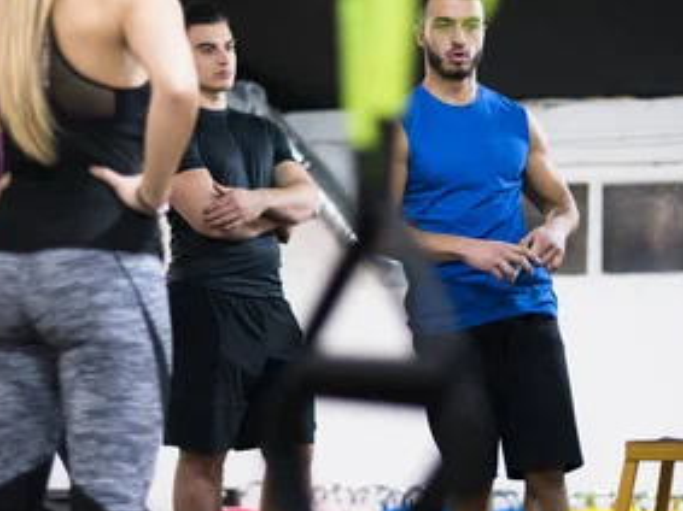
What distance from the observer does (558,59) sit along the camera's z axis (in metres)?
7.10

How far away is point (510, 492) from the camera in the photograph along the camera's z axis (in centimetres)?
762

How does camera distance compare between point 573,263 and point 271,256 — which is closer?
point 271,256

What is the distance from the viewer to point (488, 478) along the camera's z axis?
2864 millimetres

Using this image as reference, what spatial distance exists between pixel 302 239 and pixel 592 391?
1589 millimetres

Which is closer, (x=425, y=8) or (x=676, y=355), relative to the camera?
(x=425, y=8)

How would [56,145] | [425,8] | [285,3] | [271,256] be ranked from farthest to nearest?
1. [285,3]
2. [271,256]
3. [425,8]
4. [56,145]

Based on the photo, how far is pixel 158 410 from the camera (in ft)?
6.35

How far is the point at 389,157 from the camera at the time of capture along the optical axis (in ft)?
4.30

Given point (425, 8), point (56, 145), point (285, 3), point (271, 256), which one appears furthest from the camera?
point (285, 3)

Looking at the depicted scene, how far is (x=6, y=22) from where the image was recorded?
1.89 metres

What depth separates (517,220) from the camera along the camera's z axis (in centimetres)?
318

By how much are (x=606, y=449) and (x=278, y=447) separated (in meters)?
6.11

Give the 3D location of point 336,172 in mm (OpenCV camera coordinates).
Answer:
(-21, -361, 7291)

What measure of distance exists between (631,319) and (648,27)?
1.55 m

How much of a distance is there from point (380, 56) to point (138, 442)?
883mm

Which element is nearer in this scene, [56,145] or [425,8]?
[56,145]

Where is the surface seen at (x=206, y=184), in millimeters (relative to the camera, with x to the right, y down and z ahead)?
(-245, -129, 3055)

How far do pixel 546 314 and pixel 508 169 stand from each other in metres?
0.28

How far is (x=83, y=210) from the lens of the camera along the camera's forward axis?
191 cm

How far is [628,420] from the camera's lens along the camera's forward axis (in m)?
7.56

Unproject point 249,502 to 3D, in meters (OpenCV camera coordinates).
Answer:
(-0.42, 1.13, 7.72)

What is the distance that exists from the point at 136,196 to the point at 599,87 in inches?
228
